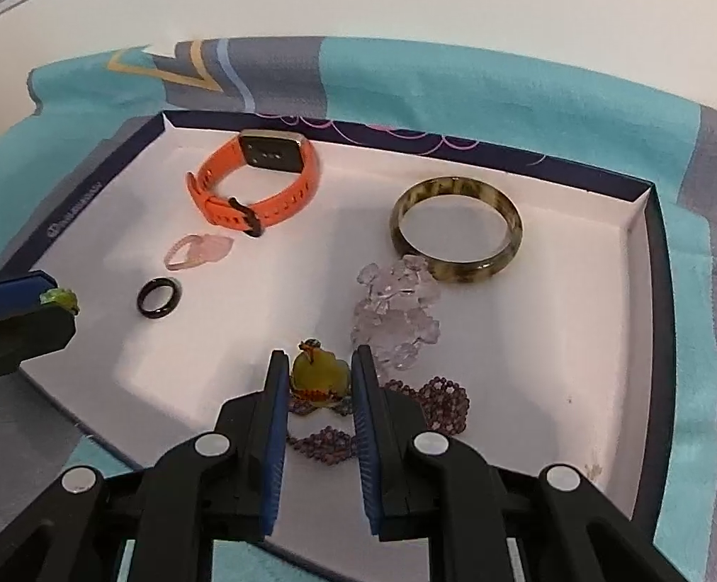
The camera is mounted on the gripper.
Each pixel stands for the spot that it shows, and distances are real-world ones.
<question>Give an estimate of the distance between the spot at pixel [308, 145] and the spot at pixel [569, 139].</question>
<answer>Between the spot at pixel [308, 145] and the spot at pixel [569, 139], the distance is 0.159m.</answer>
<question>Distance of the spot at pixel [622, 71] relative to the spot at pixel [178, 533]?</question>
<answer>The actual distance between the spot at pixel [178, 533] and the spot at pixel [622, 71] is close to 0.295m.</answer>
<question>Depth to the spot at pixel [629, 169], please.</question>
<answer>The scene depth at the spot at pixel [629, 169] is 0.227m.</answer>
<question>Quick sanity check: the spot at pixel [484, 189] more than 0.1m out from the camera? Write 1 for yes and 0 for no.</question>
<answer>1</answer>
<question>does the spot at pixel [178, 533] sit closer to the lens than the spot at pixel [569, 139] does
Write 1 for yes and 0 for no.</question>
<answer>1</answer>
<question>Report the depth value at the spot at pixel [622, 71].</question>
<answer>The camera's distance to the spot at pixel [622, 71] comes out to 0.204m.</answer>
